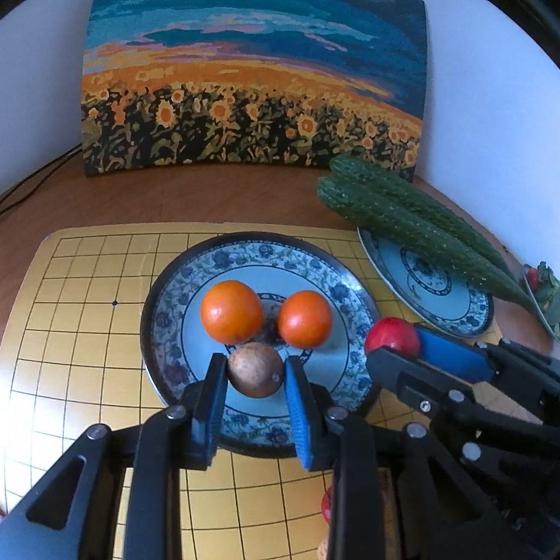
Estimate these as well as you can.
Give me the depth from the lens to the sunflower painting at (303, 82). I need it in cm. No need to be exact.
Close to 24 cm.

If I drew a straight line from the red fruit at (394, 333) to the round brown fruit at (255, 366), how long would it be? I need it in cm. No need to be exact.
7 cm or so.

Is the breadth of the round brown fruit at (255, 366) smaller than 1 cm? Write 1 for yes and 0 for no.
0

